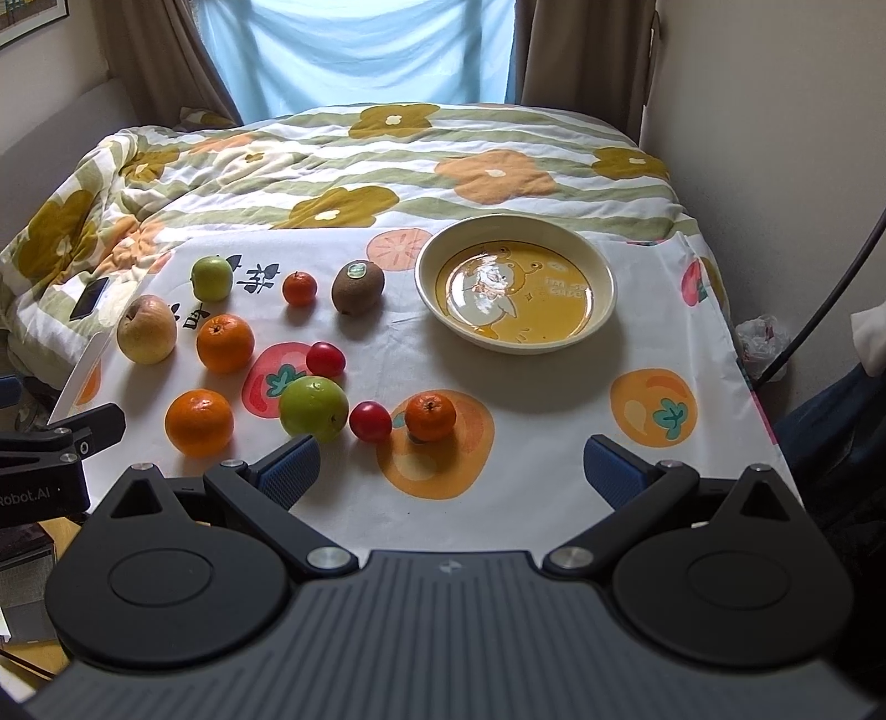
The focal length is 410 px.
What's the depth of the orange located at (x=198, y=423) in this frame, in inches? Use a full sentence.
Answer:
The orange located at (x=198, y=423) is at a depth of 10.9in.
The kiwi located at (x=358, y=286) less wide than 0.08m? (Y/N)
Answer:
Y
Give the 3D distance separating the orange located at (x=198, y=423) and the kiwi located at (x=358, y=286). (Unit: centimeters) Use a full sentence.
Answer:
The real-world distance between the orange located at (x=198, y=423) and the kiwi located at (x=358, y=286) is approximately 19.5cm.
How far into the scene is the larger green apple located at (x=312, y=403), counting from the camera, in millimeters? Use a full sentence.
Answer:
The estimated depth of the larger green apple located at (x=312, y=403) from the camera is 291mm.
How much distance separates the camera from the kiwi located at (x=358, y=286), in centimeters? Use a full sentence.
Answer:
The depth of the kiwi located at (x=358, y=286) is 38.7cm.
